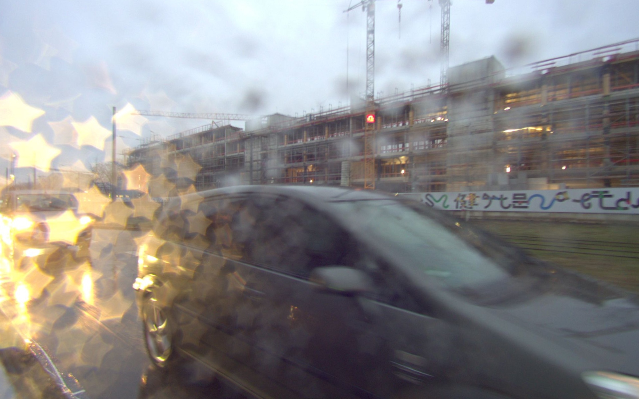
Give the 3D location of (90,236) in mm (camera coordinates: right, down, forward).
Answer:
(-6339, 1051, 9408)

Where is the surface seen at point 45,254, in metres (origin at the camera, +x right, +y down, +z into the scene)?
(-7.14, 1.45, 8.82)

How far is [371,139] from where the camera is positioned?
180ft

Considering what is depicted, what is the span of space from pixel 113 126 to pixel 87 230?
2430cm

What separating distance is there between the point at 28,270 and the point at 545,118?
45587 millimetres

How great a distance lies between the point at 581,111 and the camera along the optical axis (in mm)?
38972

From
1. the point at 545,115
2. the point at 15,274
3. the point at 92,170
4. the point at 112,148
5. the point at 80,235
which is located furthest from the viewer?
the point at 545,115

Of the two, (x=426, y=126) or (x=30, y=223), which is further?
(x=426, y=126)

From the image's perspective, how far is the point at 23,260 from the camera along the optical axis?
8312 mm

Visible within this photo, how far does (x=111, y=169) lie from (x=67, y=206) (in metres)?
21.2

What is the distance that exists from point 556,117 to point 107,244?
49.5 metres

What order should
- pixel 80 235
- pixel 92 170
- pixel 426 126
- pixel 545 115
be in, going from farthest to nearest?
1. pixel 426 126
2. pixel 545 115
3. pixel 92 170
4. pixel 80 235

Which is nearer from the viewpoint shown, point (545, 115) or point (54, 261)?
point (54, 261)

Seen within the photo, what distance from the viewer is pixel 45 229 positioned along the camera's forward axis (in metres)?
8.93

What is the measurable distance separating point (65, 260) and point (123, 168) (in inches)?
741

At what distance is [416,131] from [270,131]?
100 ft

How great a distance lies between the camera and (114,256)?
332 inches

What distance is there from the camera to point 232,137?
260 ft

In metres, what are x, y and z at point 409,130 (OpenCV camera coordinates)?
(13.92, -9.69, 48.67)

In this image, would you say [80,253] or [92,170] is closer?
[80,253]

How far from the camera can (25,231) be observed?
28.4 ft

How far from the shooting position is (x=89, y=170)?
1294 inches

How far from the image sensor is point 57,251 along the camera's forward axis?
9.11 meters
